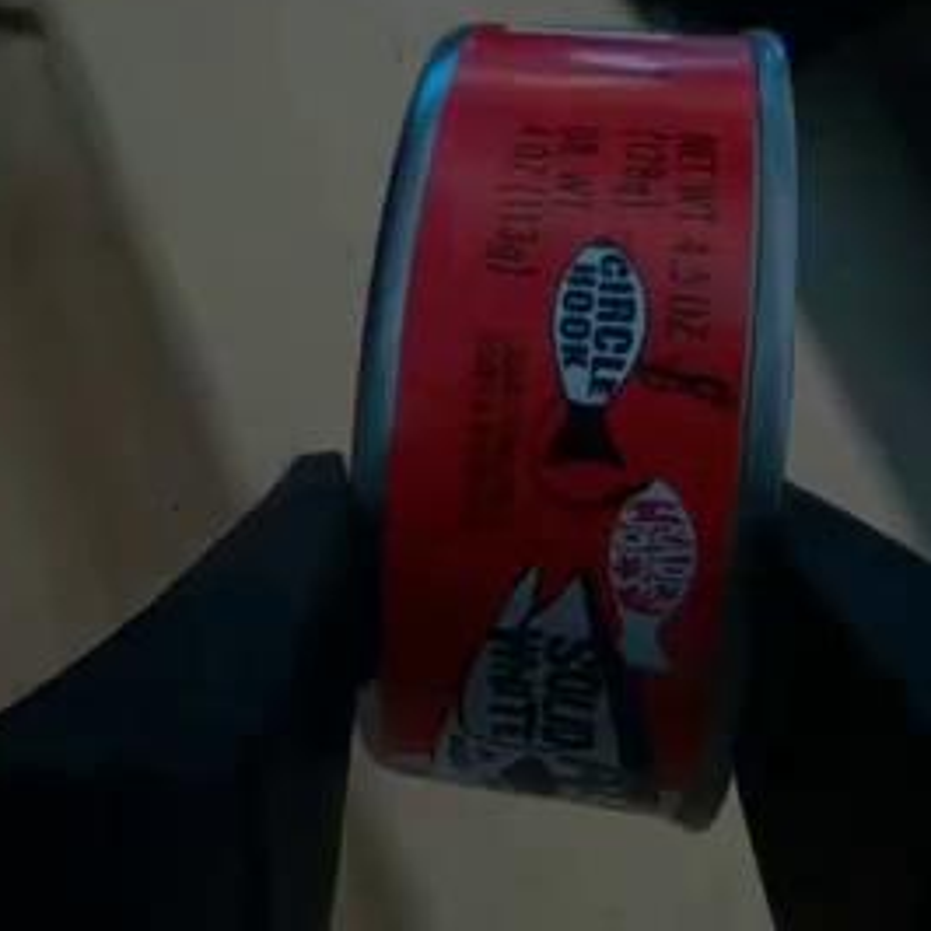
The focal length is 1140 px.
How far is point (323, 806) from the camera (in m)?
0.08
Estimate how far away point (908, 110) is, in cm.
273.6
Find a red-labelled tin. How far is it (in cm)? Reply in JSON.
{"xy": [579, 330], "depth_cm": 8.9}
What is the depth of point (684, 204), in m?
0.09
